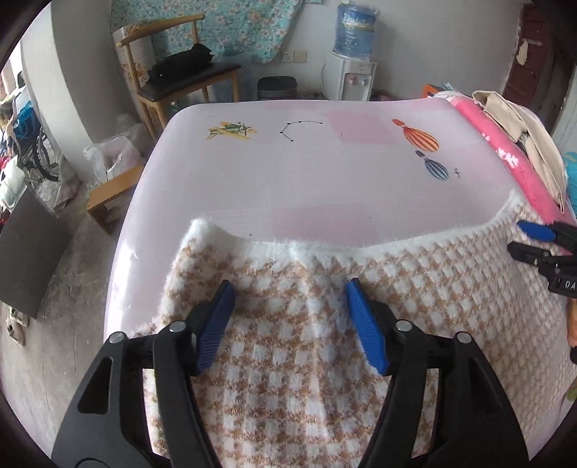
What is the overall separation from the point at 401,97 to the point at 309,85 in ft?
2.67

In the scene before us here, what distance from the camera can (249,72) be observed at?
1151 millimetres

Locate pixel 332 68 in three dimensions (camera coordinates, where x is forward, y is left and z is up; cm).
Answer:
(115.4, -28.1, 106.0)

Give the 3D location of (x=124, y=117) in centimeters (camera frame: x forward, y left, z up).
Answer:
(92.6, 99.6, 67.2)

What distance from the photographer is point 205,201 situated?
209 millimetres

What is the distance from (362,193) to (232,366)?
0.20 m

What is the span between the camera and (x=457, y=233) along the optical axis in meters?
0.14

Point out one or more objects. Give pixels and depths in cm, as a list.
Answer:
- fuzzy checked garment (288, 324): 10.6 cm
- pale pink desk (324, 172): 23.6 cm

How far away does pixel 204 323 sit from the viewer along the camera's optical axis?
7.6 cm

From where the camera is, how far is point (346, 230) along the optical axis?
19.2cm

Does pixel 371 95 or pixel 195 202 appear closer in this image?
pixel 195 202

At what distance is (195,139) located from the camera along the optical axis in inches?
10.53

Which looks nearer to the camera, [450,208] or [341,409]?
[341,409]

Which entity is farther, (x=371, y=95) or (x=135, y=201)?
(x=371, y=95)

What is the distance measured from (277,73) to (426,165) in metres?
1.39

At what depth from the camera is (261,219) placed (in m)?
0.20

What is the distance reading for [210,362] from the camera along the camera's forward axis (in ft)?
0.23

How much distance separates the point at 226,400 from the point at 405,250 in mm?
133
